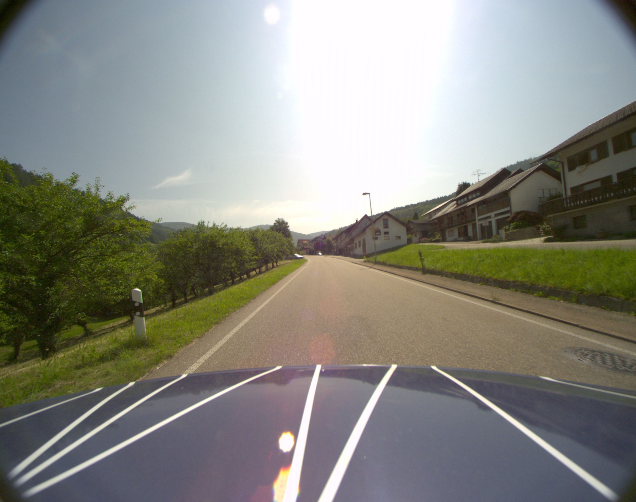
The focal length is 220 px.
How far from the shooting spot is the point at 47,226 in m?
5.95

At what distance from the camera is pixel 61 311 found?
6.31 m

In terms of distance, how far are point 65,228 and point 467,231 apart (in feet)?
163

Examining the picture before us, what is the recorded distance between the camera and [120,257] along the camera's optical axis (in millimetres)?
6948

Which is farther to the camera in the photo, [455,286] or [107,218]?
[455,286]

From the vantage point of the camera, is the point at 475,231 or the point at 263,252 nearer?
the point at 263,252

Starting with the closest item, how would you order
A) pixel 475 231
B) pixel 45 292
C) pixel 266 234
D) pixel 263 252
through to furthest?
pixel 45 292 < pixel 263 252 < pixel 266 234 < pixel 475 231

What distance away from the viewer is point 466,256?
477 inches

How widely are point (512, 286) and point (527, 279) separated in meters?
0.45

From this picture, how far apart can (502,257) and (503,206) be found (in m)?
29.2

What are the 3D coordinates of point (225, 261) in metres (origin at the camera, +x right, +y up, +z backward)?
(-7.39, -0.66, -17.54)

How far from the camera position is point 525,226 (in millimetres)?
26119

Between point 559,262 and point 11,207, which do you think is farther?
point 559,262

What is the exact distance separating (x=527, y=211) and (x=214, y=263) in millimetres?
35291

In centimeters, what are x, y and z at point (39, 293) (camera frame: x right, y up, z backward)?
(-724, -103, -577)

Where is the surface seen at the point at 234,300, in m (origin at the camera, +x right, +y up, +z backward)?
(-3.04, -1.69, -8.06)

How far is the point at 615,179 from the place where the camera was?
53.9ft

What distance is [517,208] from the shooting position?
30.0 metres

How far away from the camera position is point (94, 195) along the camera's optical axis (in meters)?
6.91

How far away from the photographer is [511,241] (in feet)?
84.7

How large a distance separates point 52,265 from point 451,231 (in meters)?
53.1

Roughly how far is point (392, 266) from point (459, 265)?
26.2ft

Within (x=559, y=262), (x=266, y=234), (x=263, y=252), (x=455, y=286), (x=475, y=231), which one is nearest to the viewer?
(x=559, y=262)
